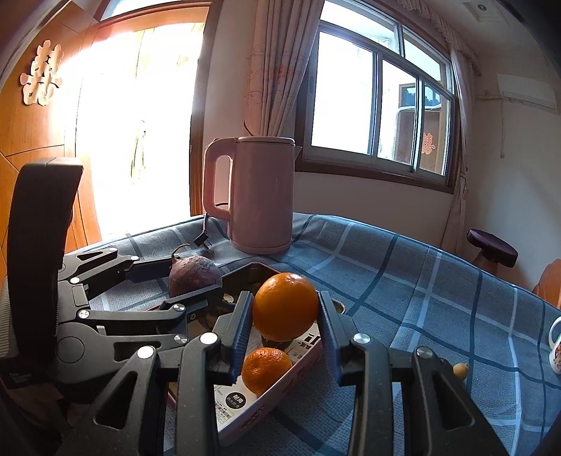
Direction check: does moving the orange at (285, 304) to the dark wrinkled fruit at (193, 273) mean going left or right in the image? Answer: left
Is the dark wrinkled fruit at (193, 273) a place that the orange at (285, 304) reaches by moving closer to the camera or farther from the camera? Answer: farther
Does the orange at (285, 304) measure narrower than 5 cm? Answer: yes
